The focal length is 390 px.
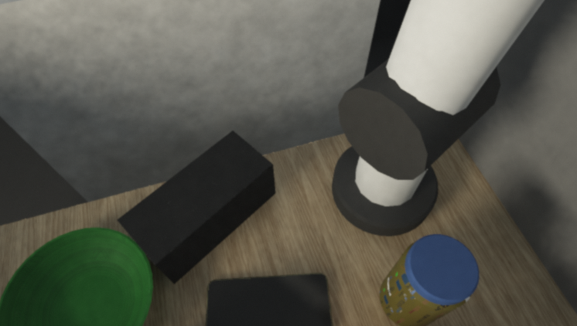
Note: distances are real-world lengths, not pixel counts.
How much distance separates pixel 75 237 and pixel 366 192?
0.38 m

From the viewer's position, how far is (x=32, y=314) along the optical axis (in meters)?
0.46

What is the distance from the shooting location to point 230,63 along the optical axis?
2.595 feet

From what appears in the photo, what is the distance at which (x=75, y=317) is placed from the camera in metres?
0.47

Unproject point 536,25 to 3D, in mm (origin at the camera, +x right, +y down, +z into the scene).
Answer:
(265, -148, 419)

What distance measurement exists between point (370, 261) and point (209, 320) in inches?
8.47

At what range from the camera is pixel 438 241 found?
37.8 centimetres

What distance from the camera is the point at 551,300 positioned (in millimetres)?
478

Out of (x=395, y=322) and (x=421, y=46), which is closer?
(x=421, y=46)

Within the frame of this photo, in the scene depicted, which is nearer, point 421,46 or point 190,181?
point 421,46

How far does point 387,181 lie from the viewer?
18.17 inches

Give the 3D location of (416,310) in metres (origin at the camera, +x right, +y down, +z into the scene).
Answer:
(0.129, 0.149, 0.390)

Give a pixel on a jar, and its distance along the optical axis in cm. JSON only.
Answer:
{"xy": [428, 281], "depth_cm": 35.8}

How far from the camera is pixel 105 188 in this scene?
1.00 metres

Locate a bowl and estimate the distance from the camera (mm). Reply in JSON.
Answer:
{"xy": [76, 295], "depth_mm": 484}

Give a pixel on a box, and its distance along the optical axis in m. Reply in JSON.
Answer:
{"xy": [200, 205], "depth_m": 0.462}

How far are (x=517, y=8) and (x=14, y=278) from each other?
1.866 ft

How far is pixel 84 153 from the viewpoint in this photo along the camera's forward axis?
87.4 cm

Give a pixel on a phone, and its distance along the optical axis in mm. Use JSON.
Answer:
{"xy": [268, 307], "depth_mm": 470}

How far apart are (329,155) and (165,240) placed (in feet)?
0.90
